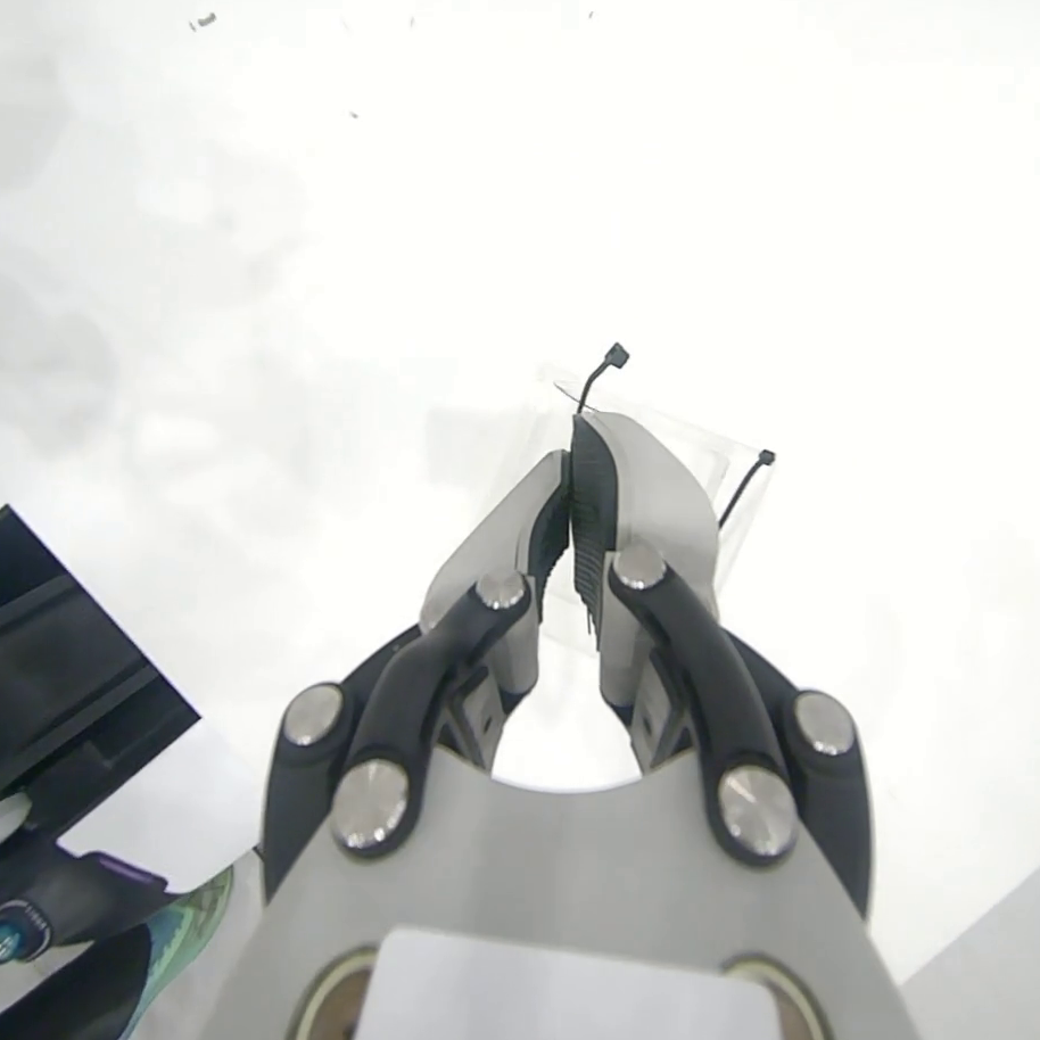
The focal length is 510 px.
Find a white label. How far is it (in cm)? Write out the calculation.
Location: (456, 1008)
Endpoints: (364, 1007), (775, 1007)
Span in the image = 775 − 364 = 411 px
True span ≈ 3.6 cm
Depth = focal length × true span ÷ span in the image = 510 × 3.6 ÷ 411 = 4.5 cm
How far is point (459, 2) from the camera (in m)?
0.220
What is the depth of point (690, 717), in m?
0.068
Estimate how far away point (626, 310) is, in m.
0.221
